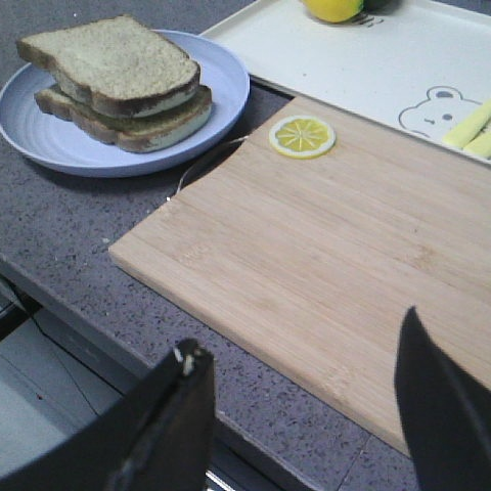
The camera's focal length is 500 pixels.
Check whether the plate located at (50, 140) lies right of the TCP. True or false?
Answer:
false
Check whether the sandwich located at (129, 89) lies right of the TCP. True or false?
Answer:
false
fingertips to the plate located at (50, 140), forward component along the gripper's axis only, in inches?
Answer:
14.1 in
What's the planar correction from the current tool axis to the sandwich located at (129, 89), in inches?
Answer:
5.5 in left, 1.4 in up
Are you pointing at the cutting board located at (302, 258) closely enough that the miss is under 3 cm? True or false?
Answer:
false
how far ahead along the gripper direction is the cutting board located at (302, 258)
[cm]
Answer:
22.4 cm
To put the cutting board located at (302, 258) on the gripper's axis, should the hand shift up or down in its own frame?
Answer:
down
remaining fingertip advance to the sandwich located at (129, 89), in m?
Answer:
0.336 m
